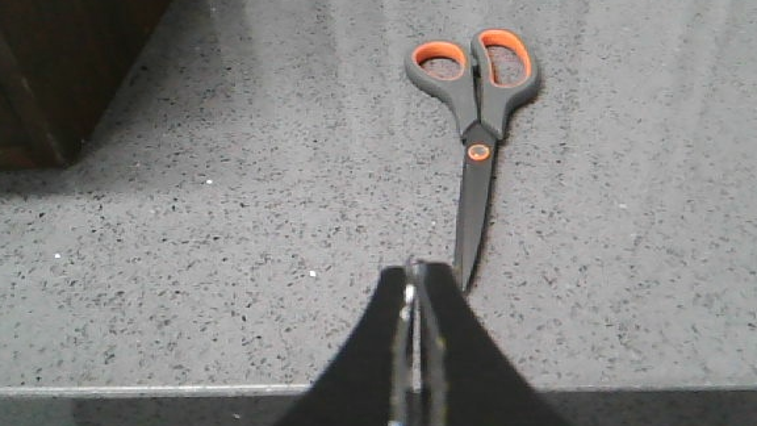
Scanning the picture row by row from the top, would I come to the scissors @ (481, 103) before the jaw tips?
Yes

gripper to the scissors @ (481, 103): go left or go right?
Right

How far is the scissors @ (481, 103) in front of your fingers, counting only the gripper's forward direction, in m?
0.236 m

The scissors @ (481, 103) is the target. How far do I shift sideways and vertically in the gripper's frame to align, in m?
Right 0.039 m and down 0.035 m

